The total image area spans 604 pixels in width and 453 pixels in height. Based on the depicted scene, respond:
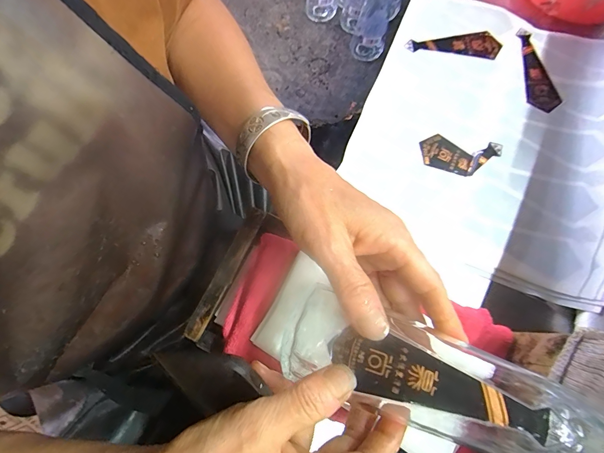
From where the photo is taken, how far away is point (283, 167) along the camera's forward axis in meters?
0.206

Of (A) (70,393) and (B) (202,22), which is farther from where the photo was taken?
(A) (70,393)

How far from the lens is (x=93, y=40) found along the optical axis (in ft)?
0.470

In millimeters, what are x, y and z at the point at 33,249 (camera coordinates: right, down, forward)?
(-136, 12, 157)

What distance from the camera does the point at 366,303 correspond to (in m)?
0.187

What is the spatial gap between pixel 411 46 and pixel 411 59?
18 mm

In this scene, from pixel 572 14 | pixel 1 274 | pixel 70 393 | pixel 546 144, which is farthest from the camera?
pixel 572 14

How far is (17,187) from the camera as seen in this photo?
0.476 ft

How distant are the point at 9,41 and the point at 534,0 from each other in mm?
545

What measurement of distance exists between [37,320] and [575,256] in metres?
0.438

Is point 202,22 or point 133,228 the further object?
point 202,22

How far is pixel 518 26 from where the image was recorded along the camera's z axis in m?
0.434

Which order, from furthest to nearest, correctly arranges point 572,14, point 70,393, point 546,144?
point 572,14 > point 546,144 > point 70,393

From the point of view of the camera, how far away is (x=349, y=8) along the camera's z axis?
75.3 centimetres

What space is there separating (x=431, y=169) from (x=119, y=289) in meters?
0.311

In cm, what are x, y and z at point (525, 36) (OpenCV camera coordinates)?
(25.9, -22.4, 43.6)

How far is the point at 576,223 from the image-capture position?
363 millimetres

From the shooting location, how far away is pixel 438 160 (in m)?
0.369

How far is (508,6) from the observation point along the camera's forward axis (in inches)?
17.71

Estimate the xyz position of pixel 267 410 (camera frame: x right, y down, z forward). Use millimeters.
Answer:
(-18, 91, 167)

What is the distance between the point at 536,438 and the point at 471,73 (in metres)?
0.365

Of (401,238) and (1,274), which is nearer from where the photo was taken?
(1,274)

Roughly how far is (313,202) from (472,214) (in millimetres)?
229
